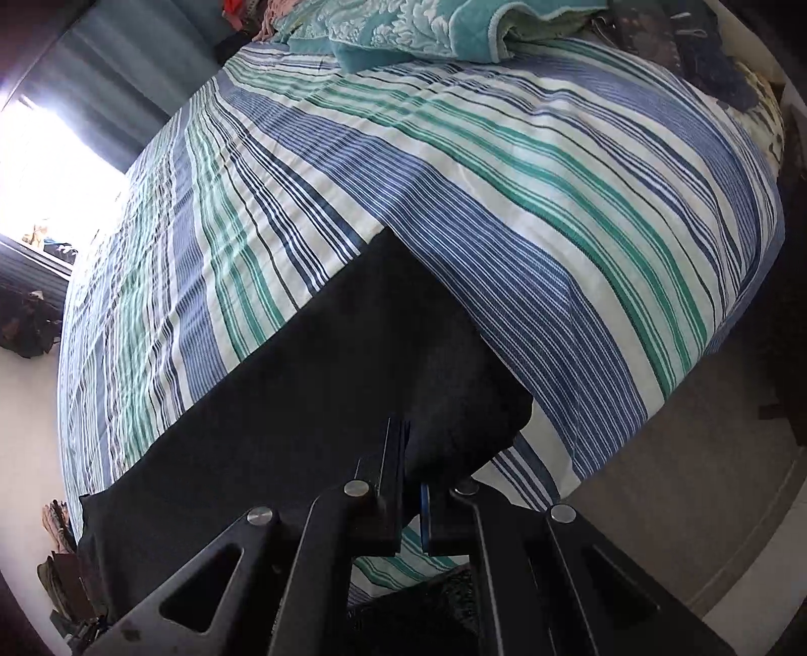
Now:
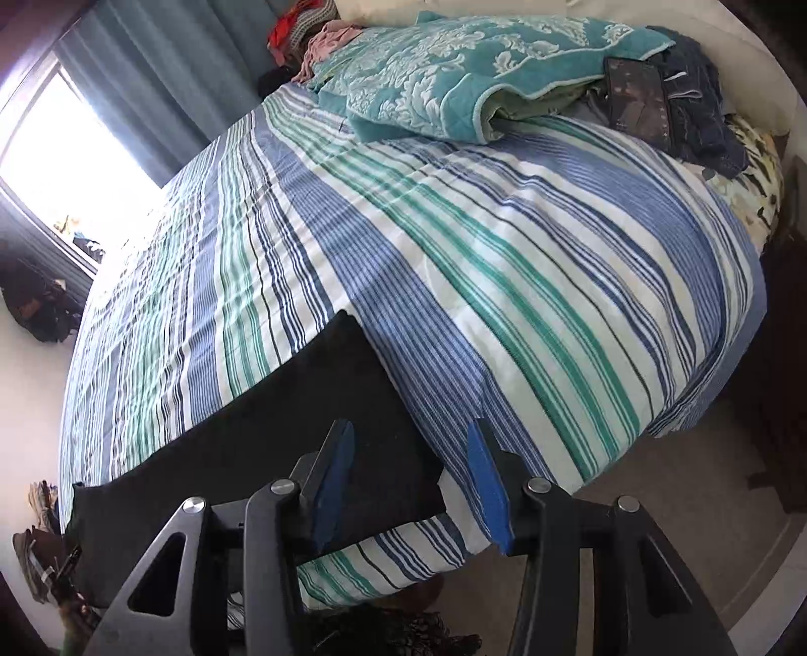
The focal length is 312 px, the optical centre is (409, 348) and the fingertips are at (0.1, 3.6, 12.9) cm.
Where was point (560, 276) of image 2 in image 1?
[619, 181]
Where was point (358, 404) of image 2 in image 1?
[414, 333]
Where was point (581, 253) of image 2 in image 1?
[631, 161]
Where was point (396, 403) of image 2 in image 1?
[465, 323]
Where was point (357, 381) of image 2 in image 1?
[419, 303]
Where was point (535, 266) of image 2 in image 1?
[592, 170]
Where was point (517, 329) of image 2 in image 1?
[591, 233]
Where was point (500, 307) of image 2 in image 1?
[567, 210]
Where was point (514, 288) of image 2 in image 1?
[576, 191]
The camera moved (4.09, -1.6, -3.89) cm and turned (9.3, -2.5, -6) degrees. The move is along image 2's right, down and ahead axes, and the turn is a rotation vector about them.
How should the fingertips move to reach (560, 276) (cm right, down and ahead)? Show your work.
Match in image 1: (619, 181)
Lens distortion: too large to triangulate
Depth ≈ 17.8 cm
Right of the camera ≈ 9.6 cm
Down from the camera ≈ -4.6 cm
From the fingertips = (right, down, depth) - fingertips = (9.6, -4.6, 17.8) - (0.1, 3.6, 12.9) = (9.5, -8.2, 4.9) cm
Between the fingers? no
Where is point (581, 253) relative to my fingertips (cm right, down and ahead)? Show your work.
Match in image 1: (631, 161)
Lens distortion: too large to triangulate
Depth ≈ 17.7 cm
Right of the camera ≈ 11.4 cm
Down from the camera ≈ -6.3 cm
From the fingertips = (right, down, depth) - fingertips = (11.4, -6.3, 17.7) - (0.1, 3.6, 12.9) = (11.3, -9.9, 4.8) cm
Between the fingers? no
